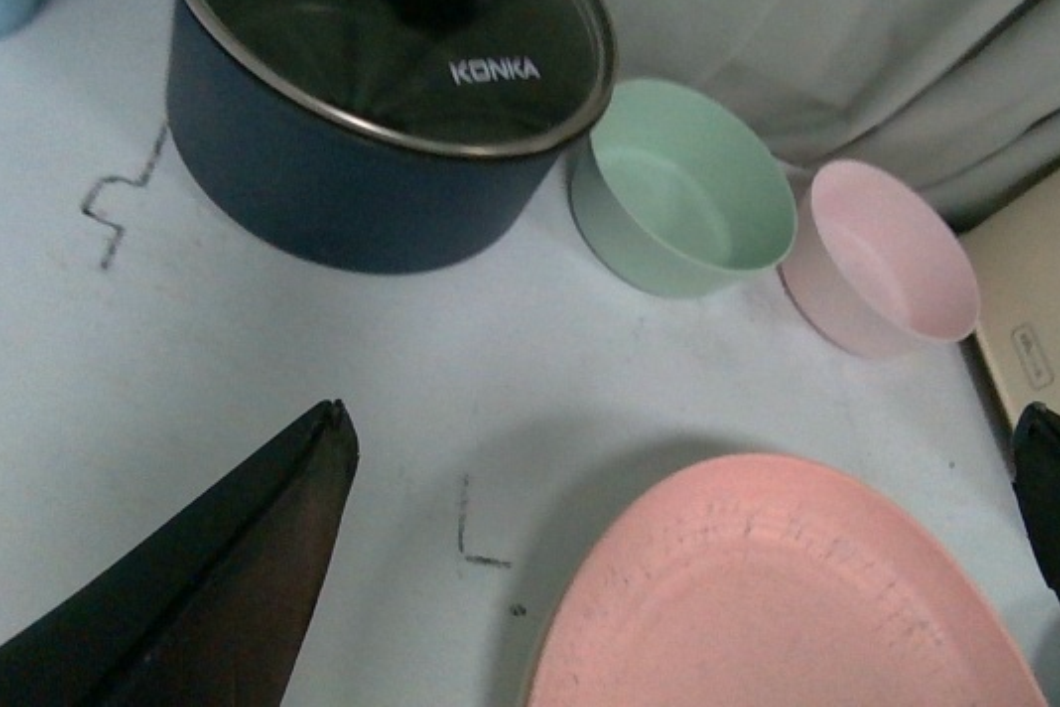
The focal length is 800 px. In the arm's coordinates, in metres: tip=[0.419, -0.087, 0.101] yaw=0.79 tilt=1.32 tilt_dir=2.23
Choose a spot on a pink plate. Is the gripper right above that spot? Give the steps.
Pink plate: pixel (761, 578)
Where the gripper would land: below the image
Gap right in the image ≈ 0.161 m
Gap up in the image ≈ 0.065 m
Image right, in the arm's axes = (cos(yaw), sin(yaw)) = (cos(0.79), sin(0.79)) = (0.704, 0.710)
Image up, in the arm's axes = (-sin(yaw), cos(yaw)) = (-0.710, 0.704)
Move = gap right × image right + gap up × image up = 0.161 × (0.704, 0.710) + 0.065 × (-0.710, 0.704) = (0.067, 0.160) m
Target = tip + move = (0.419, -0.087) + (0.067, 0.160) = (0.486, 0.073) m
Length of the move = √(0.067² + 0.160²) = 0.173 m
Lined up (within 0.02 m)? 0.173 ≥ 0.02, so no
